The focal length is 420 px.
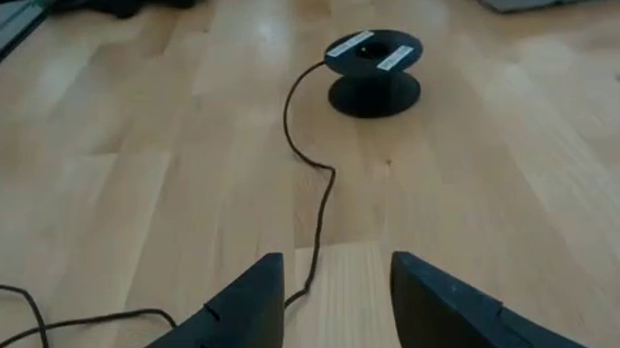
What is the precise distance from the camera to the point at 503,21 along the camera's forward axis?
14.82 inches

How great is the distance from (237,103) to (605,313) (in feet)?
0.86

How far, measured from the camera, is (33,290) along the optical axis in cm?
21.4

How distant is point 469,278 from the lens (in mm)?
192

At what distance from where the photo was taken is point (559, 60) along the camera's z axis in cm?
31.9

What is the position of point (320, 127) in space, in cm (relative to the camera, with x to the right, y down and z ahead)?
(0.7, -3.1, 29.2)

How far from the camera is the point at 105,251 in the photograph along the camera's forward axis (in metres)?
0.23

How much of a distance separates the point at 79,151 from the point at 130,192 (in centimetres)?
7.4

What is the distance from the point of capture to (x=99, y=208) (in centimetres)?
25.6

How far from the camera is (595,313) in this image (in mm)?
173

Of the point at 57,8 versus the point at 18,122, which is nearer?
the point at 18,122

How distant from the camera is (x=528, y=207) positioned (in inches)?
8.63

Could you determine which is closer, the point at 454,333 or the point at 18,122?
the point at 454,333

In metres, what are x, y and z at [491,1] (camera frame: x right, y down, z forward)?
(0.162, -0.153, 0.389)

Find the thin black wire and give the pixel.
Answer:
(325, 198)

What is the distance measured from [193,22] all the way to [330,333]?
389 mm

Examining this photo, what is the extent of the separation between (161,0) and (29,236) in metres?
0.38

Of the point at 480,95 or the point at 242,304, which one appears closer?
the point at 242,304
